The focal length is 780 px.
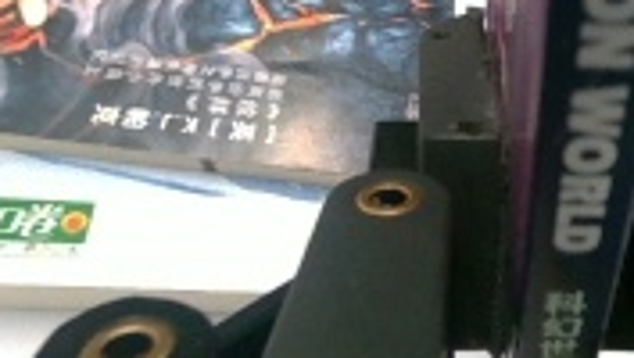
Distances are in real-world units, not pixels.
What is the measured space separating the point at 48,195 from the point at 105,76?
42 millimetres

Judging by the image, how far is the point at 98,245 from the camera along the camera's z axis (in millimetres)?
243

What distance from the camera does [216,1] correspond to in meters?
0.286

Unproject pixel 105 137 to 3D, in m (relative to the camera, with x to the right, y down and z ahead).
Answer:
(-0.063, -0.013, 0.254)

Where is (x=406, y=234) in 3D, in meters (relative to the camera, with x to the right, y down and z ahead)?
(0.008, 0.005, 0.073)

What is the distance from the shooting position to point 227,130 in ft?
0.843

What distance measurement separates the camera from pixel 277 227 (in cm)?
24.8

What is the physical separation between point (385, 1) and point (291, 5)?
0.114 ft

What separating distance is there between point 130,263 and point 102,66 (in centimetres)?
6.9

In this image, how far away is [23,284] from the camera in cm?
23.8

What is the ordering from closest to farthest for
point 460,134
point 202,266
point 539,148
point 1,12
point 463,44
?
point 539,148, point 460,134, point 463,44, point 202,266, point 1,12

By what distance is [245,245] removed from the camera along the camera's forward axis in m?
0.244

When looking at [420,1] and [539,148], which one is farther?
[420,1]

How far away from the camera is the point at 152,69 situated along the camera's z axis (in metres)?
0.269

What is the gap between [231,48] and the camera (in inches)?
10.82

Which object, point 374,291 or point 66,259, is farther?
point 66,259

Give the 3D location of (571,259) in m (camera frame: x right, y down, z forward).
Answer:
(0.022, 0.007, 0.065)

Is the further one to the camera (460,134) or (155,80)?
(155,80)

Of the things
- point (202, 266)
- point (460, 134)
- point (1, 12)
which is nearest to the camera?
point (460, 134)

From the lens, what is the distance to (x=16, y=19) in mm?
276

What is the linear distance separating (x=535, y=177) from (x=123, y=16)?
0.796 ft

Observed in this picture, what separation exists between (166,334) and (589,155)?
36 millimetres

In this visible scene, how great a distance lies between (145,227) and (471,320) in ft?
0.567
